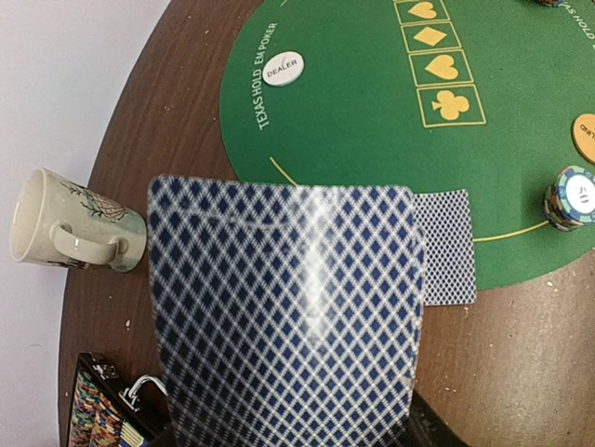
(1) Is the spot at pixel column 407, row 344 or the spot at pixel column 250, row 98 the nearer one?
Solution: The spot at pixel column 407, row 344, I think.
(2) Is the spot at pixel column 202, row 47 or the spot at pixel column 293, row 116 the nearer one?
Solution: The spot at pixel column 293, row 116, I think.
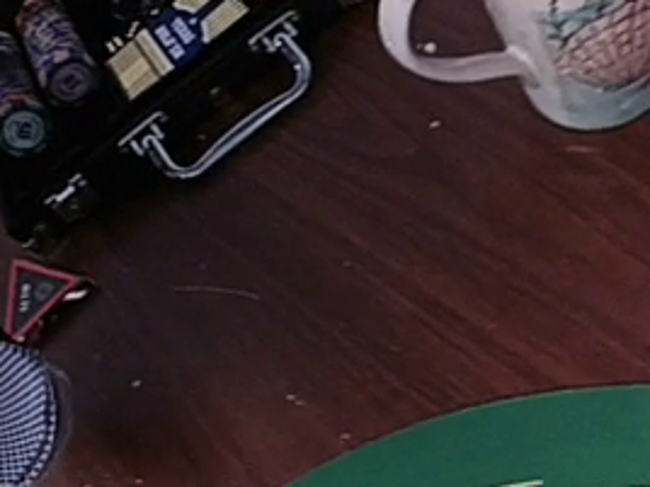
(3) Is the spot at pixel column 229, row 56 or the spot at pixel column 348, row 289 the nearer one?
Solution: The spot at pixel column 348, row 289, I think.
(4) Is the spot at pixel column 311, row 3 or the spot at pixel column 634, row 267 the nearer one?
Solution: The spot at pixel column 634, row 267, I think.
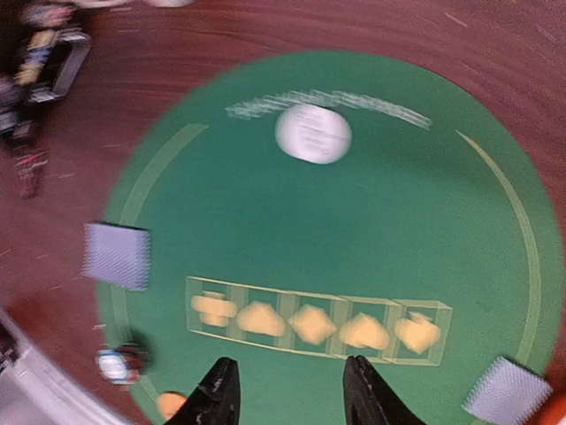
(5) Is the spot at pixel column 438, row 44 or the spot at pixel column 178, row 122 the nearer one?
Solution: The spot at pixel column 438, row 44, I think.
